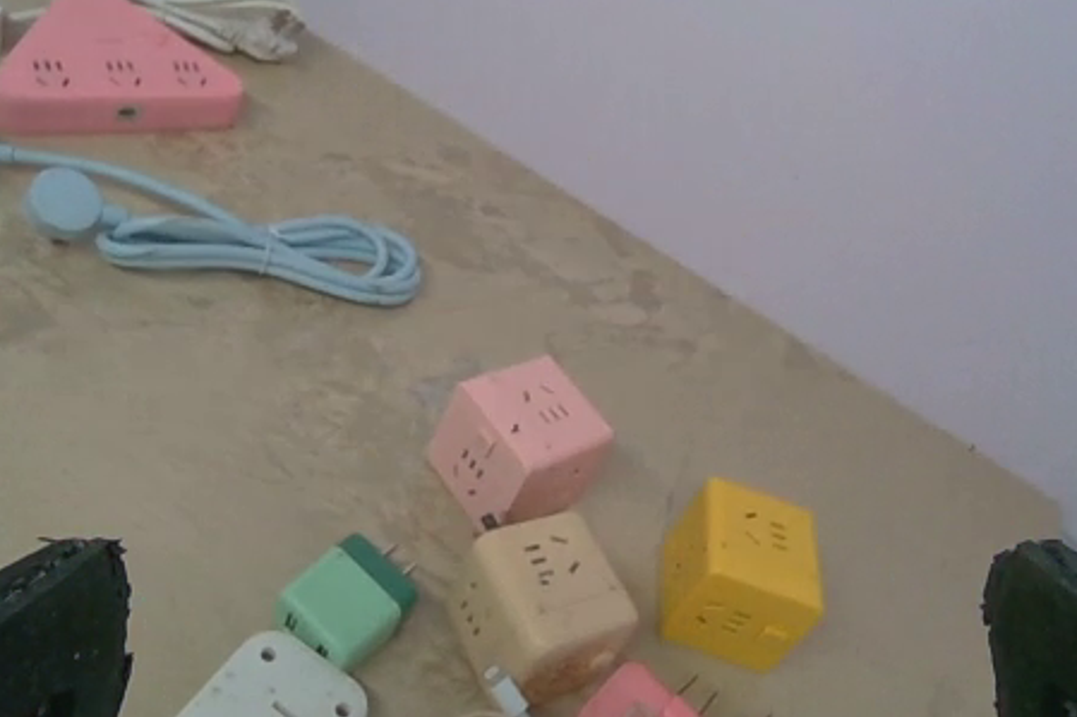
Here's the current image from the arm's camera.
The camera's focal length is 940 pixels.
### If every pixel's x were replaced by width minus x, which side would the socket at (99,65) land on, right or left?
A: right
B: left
A

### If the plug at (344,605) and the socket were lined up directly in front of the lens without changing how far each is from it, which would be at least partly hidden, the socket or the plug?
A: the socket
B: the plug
A

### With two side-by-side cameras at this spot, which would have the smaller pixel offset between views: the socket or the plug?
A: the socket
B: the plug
A

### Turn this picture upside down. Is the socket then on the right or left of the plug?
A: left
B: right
B

